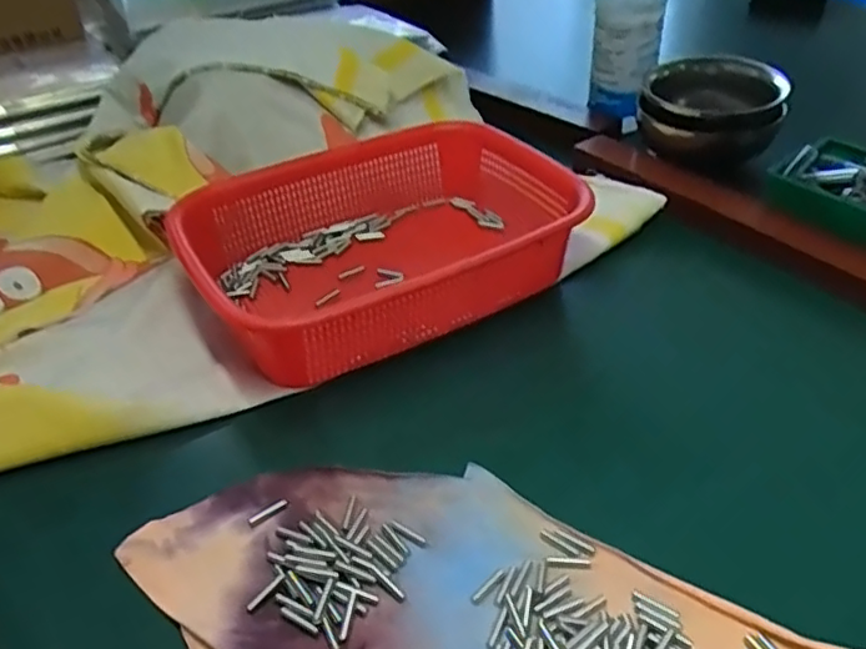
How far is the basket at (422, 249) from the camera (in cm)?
57.1
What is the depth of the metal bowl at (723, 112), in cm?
68.5
